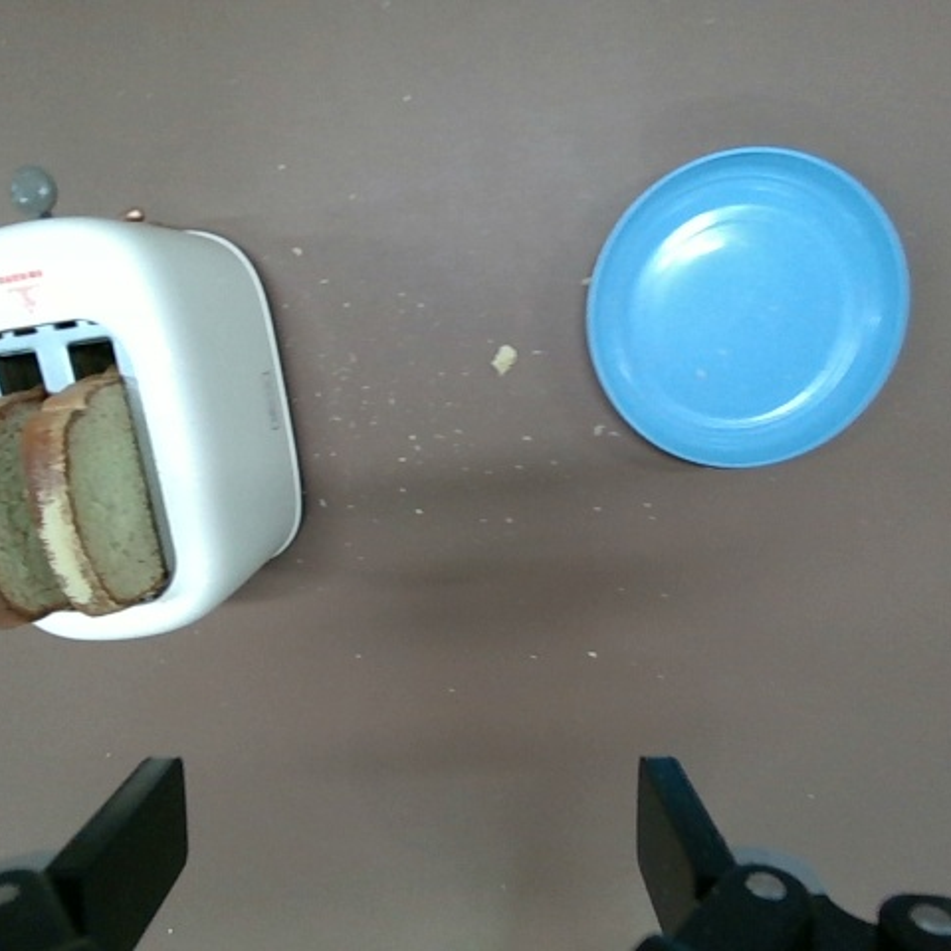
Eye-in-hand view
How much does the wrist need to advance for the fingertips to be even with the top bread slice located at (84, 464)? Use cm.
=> 18.0
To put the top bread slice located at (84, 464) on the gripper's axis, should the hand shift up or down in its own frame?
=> up
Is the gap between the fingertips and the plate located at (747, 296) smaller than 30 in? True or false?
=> True.
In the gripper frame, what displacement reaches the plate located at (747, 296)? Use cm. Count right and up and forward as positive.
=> (19.5, 15.4, 34.7)
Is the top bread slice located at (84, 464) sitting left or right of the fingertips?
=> left
